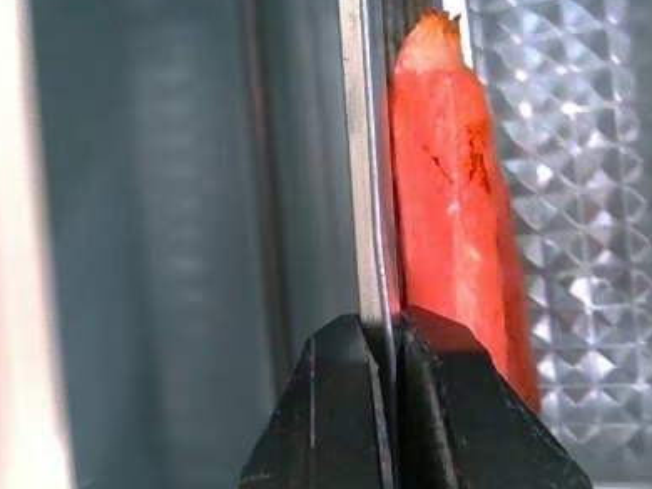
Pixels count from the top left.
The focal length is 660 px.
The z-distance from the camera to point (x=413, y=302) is 0.096 m.
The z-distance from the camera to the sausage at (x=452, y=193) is 0.099 m.
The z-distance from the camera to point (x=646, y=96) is 0.275 m.
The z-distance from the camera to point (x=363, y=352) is 0.079 m.
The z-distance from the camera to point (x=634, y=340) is 0.273 m.
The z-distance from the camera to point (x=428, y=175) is 0.099 m.
